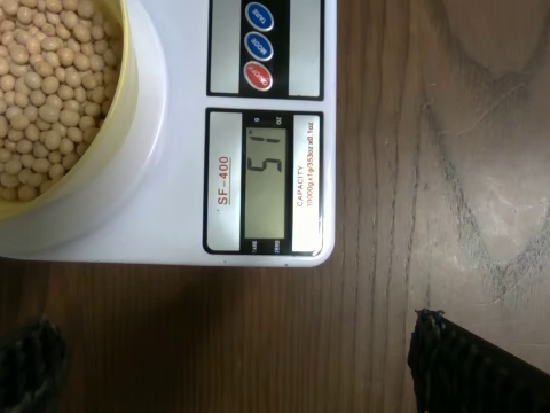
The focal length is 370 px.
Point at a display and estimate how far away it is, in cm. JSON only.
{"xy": [265, 139], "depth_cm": 17.6}
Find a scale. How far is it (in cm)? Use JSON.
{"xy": [211, 193], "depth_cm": 17.4}
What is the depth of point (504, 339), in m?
0.180
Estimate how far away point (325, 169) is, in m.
0.176
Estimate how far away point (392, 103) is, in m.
0.191
